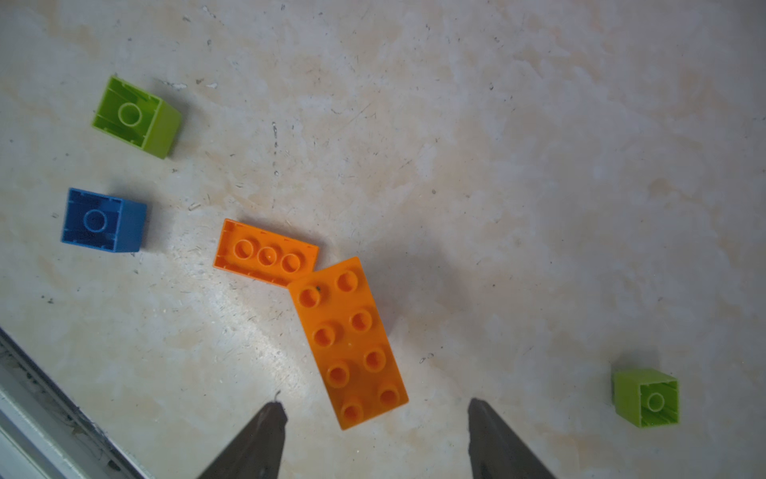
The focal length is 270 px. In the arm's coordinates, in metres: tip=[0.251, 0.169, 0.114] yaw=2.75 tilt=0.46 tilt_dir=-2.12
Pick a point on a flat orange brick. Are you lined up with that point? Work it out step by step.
Flat orange brick: at (265, 252)
Where the gripper would land: (374, 375)
Offset right in the picture ≈ -0.071 m
Offset up in the picture ≈ 0.051 m
Picture right, in the arm's axes = (cos(yaw), sin(yaw)) = (cos(2.75), sin(2.75)) = (-0.924, 0.382)
Picture up, in the arm's axes = (-sin(yaw), cos(yaw)) = (-0.382, -0.924)
Move = offset right × picture right + offset up × picture up = -0.071 × (-0.924, 0.382) + 0.051 × (-0.382, -0.924) = (0.046, -0.074) m
Target = tip + move = (0.251, 0.169) + (0.046, -0.074) = (0.297, 0.095) m
Length of the move = √(0.046² + (-0.074)²) = 0.087 m
Lined up (within 0.02 m)? 0.087 ≥ 0.02, so no
